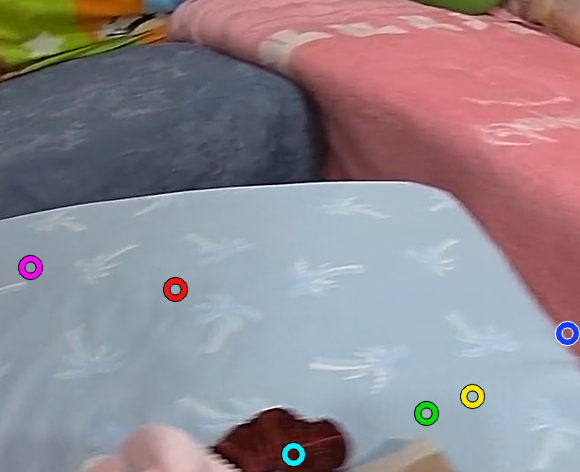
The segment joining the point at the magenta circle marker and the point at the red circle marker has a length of 13 centimetres.
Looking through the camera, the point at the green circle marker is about 29 centimetres away.
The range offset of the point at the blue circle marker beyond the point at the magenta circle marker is 7 centimetres.
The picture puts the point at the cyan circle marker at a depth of 24 centimetres.
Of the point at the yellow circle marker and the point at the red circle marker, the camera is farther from the point at the red circle marker.
